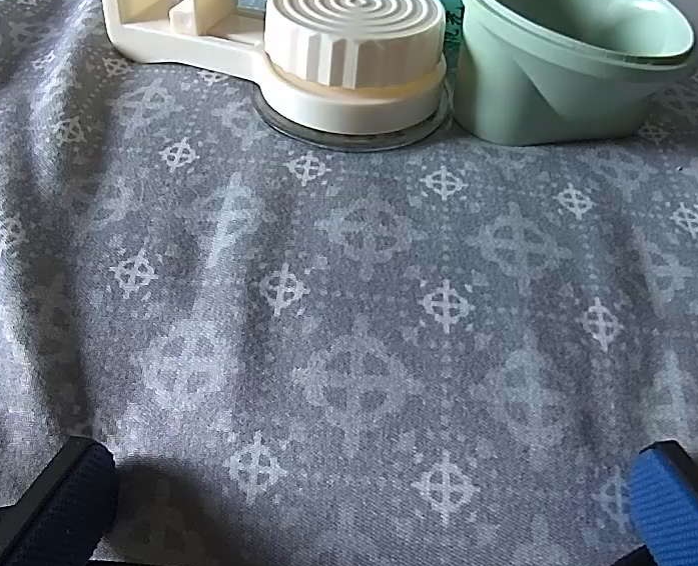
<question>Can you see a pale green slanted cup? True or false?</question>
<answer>true</answer>
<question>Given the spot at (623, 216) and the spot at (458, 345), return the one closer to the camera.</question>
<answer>Closer: the spot at (458, 345)</answer>
